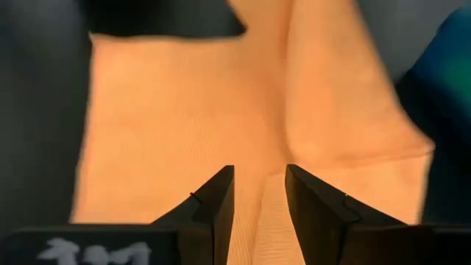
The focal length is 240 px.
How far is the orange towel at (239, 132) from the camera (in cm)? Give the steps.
Actual size ≈ 29.0 cm
Opposite edges: (86, 132), (419, 132)
Size in the image = 419 - 86 = 333 px
Depth = focal length * actual size / size in the image = 240 * 29.0 / 333 = 20.9 cm
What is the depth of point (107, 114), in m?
0.19
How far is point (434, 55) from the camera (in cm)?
23.3
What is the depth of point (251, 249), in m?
0.15
